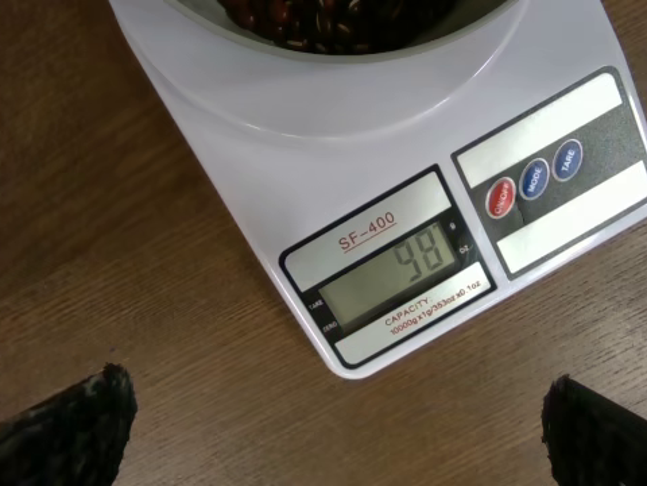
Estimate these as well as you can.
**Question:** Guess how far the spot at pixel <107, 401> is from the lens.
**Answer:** 0.086 m

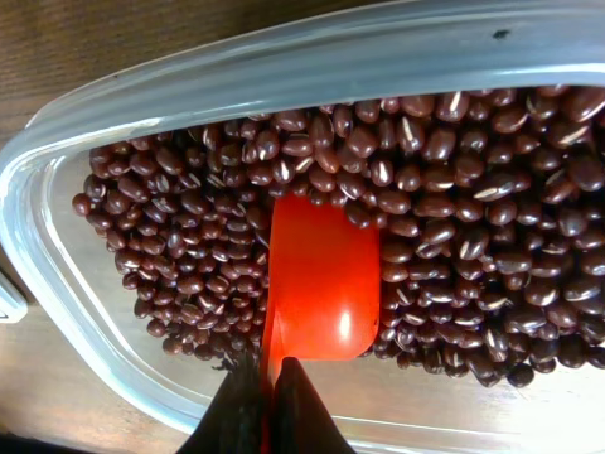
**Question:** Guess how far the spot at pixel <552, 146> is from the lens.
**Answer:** 0.084 m

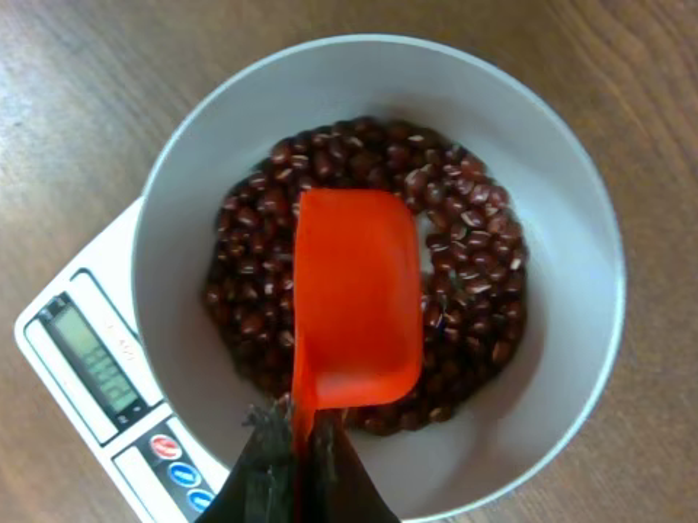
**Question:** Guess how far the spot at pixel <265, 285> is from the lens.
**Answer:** 0.170 m

